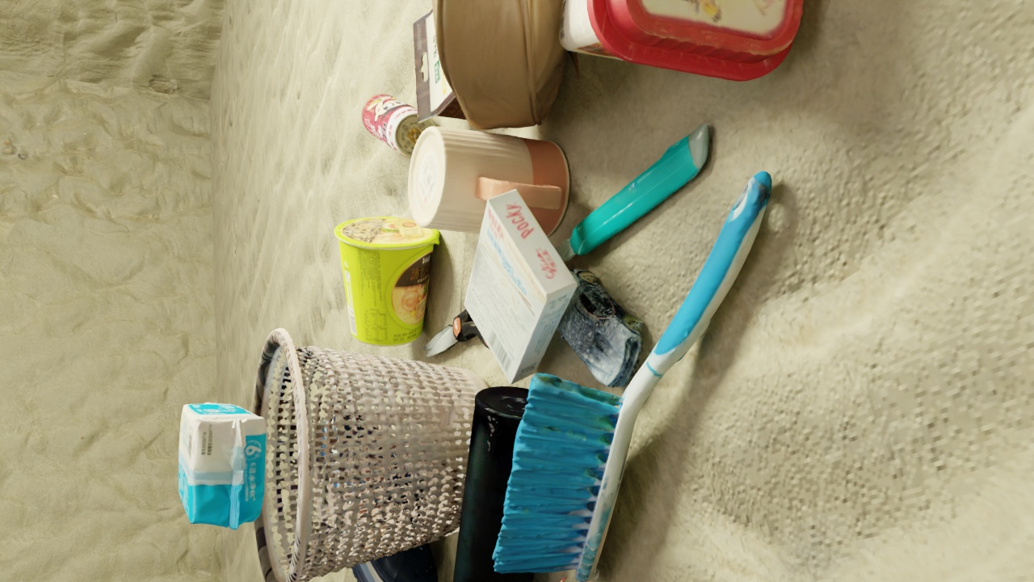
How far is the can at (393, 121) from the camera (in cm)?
86.7
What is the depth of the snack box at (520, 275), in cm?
55.7
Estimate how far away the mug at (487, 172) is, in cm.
57.9
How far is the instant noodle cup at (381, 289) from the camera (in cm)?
82.0
